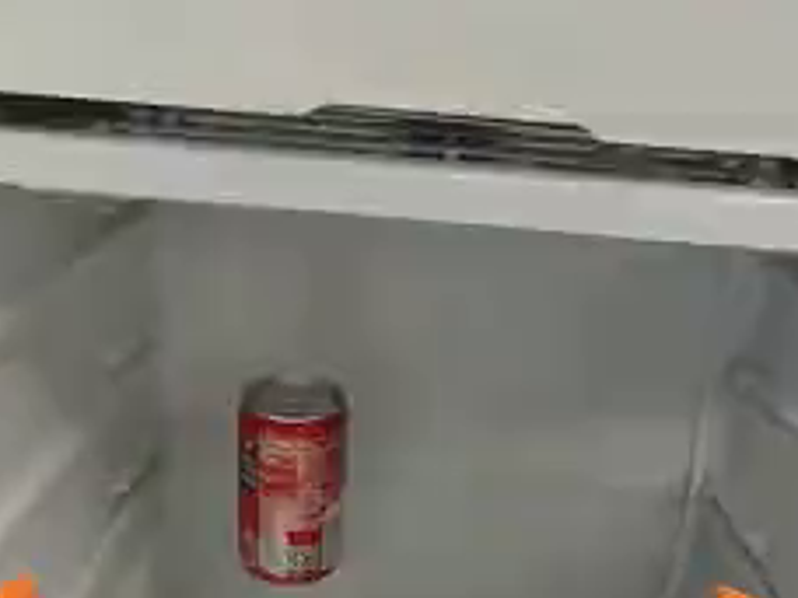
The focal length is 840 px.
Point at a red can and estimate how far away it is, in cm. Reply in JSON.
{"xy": [292, 477], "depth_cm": 42.8}
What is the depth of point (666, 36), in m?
0.226
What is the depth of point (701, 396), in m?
0.561
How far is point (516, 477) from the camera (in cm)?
59.5
